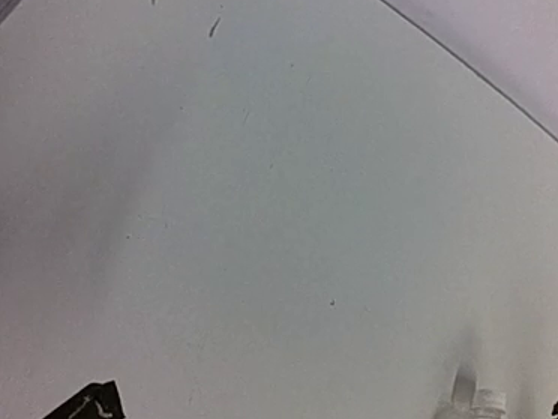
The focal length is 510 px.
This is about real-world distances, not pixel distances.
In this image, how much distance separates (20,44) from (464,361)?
1.570 feet

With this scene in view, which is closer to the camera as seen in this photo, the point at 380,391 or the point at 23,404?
the point at 23,404

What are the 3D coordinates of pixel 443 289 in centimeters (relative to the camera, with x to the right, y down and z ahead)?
(15.7, 7.9, 47.4)

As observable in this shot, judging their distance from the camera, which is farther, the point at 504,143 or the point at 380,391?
the point at 504,143

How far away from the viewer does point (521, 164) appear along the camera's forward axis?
0.608 metres

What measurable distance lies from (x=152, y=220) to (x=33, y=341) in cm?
12.2

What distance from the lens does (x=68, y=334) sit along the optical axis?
311mm

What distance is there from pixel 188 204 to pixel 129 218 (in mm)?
47

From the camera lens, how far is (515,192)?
0.581 m

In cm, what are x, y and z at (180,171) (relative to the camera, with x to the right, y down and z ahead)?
(-7.5, -2.8, 38.5)

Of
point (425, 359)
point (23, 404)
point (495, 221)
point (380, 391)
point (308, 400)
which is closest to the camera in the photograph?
point (23, 404)

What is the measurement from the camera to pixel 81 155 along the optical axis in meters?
0.351

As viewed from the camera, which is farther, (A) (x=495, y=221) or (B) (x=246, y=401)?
(A) (x=495, y=221)

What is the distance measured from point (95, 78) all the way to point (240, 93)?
0.127 metres

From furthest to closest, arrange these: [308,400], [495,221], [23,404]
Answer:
[495,221]
[308,400]
[23,404]

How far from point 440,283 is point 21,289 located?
365 mm

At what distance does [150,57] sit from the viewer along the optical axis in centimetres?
40.1

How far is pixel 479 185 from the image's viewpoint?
1.801ft

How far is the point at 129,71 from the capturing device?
389mm

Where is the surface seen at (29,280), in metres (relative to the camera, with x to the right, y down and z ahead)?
(-0.165, 0.049, 0.309)

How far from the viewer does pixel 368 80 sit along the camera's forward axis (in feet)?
1.693

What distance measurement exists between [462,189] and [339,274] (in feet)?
0.653

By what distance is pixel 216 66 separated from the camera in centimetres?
43.0
